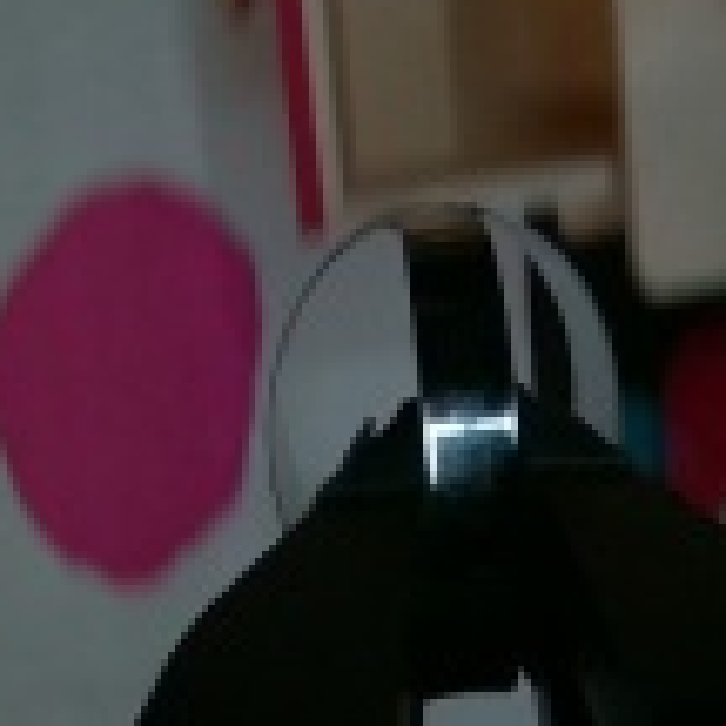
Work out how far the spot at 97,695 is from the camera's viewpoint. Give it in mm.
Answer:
369
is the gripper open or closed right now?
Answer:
it looks closed around something.
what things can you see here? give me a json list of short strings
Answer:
["flat pink blob", "thin round ring with a dark shiny band", "black gripper fingers", "wooden box-like object", "blurry red object", "pale tabletop"]
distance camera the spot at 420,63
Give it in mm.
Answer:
336
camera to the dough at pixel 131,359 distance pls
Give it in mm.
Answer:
352
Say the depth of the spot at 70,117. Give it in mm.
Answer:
340
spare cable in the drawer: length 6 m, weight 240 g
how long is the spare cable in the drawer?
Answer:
6 m
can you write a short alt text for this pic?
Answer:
a black gripper holds a thin round ring by its band, next to a flat pink blob on a pale table.
